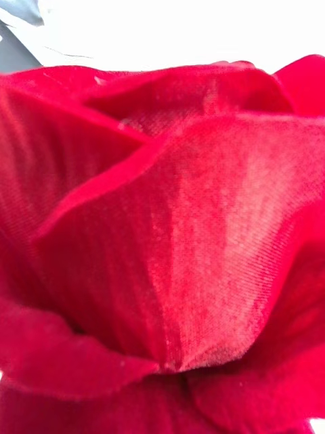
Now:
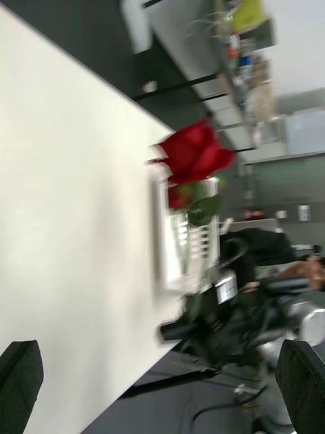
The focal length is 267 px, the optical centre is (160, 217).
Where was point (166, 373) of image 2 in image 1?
out of view
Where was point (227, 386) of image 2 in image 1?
out of view
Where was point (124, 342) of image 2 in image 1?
out of view
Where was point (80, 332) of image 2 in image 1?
out of view
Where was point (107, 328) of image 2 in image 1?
out of view
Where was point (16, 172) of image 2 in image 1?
out of view
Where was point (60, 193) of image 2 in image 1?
out of view
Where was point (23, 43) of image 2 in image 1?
out of view
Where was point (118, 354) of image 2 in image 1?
out of view
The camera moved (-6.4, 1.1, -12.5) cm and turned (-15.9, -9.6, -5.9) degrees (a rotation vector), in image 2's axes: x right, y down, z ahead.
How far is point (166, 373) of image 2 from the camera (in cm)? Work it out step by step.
Match in image 1: out of view, so can't triangulate
Estimated depth ≈ 227.1 cm
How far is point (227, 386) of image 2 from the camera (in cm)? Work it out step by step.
Match in image 1: out of view, so can't triangulate
Estimated depth ≈ 406.2 cm
